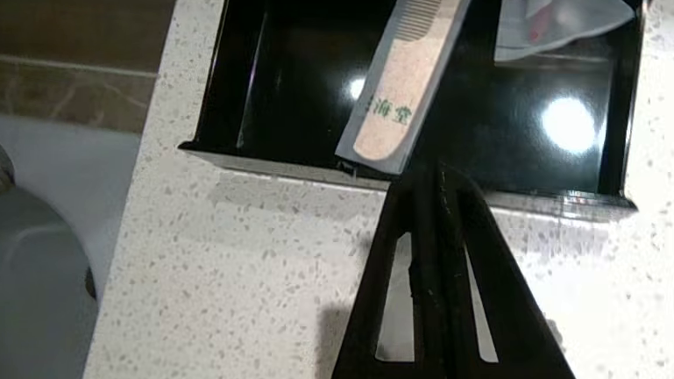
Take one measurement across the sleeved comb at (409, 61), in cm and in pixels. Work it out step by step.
Physical size ≈ 4.0 cm
Endpoints: (376, 48), (442, 75)
Size in the image = sqrt((442 - 376)^2 + (75 - 48)^2) = 71 px
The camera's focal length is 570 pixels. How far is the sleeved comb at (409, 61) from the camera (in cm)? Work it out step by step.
Depth = focal length * physical size / size in the image = 570 * 4.0 / 71 = 32.1 cm
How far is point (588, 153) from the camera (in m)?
0.29
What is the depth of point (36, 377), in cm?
92.4
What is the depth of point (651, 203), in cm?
28.7
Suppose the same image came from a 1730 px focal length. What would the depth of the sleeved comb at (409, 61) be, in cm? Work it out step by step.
Depth = focal length * physical size / size in the image = 1730 * 4.0 / 71 = 97.5 cm
